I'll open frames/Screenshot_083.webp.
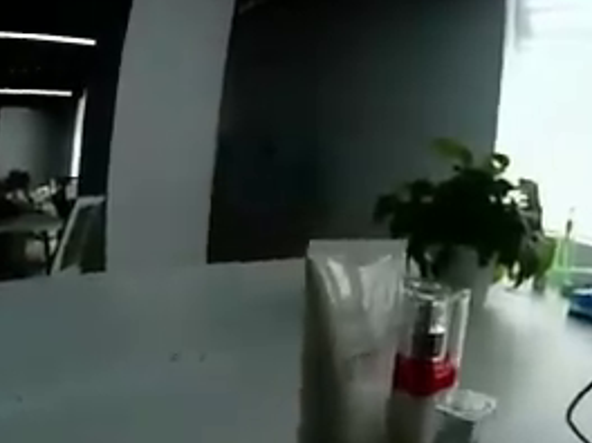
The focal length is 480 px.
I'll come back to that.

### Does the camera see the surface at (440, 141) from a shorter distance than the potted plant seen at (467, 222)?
nope

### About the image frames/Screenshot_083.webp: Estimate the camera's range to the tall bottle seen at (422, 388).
0.20 m

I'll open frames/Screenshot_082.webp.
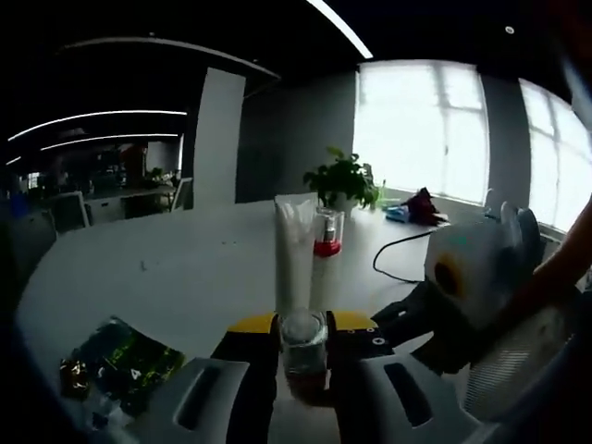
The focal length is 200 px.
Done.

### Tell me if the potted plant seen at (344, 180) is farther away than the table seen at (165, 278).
yep

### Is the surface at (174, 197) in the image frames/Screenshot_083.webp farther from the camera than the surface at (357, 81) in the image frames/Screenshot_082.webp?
yep

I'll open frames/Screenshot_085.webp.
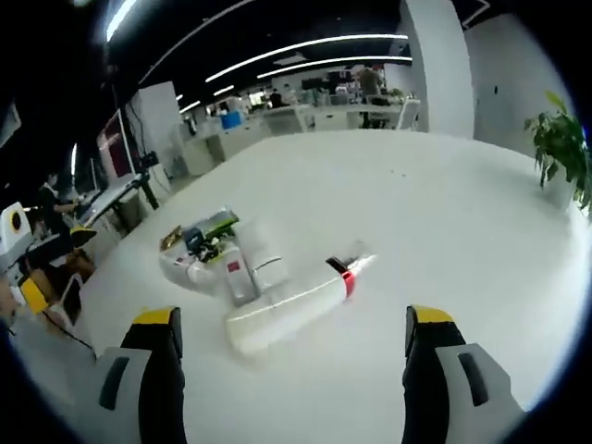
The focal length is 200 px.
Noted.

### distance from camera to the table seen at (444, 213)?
0.26 m

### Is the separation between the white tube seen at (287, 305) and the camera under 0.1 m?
nope

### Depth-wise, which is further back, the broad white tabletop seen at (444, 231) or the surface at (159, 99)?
the surface at (159, 99)

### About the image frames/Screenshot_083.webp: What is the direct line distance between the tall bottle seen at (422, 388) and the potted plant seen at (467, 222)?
0.75 m

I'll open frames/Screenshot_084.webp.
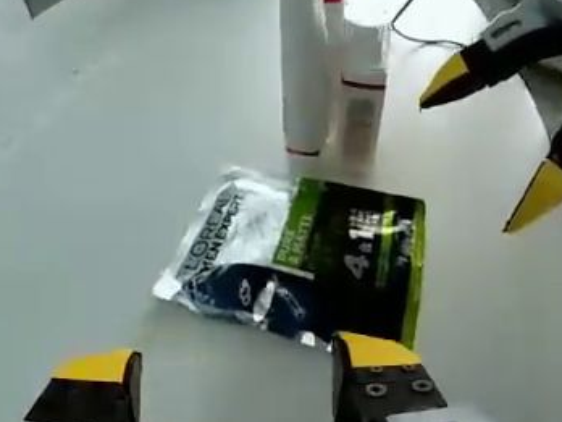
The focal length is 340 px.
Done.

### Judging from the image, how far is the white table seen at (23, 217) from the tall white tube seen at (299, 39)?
0.27 m

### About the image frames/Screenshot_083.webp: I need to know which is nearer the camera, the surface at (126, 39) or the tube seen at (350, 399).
the tube seen at (350, 399)

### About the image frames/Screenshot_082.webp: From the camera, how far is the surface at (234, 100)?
2.48 m

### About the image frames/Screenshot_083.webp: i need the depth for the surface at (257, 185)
3.63 m

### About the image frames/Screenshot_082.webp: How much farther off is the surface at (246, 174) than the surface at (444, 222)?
2.53 m

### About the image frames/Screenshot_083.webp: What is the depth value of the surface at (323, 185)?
3.18 m

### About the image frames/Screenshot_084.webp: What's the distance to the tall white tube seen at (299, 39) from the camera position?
0.16 m

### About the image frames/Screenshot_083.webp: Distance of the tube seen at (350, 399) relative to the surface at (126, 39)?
2.86 m

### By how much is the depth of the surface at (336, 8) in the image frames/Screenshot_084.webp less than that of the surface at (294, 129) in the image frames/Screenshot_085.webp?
1.66 m

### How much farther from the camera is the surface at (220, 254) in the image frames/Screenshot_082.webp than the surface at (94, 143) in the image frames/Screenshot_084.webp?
0.16 m

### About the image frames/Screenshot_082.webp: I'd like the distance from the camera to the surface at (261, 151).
3.30 m

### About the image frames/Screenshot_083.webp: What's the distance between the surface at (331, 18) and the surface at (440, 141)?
2.58 m

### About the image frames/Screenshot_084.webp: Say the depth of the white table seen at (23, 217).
0.24 m

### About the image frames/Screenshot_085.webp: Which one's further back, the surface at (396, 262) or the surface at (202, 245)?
the surface at (202, 245)

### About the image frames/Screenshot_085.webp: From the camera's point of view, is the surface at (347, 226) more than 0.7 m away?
nope

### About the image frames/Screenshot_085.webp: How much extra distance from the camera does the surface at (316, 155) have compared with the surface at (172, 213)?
0.12 m

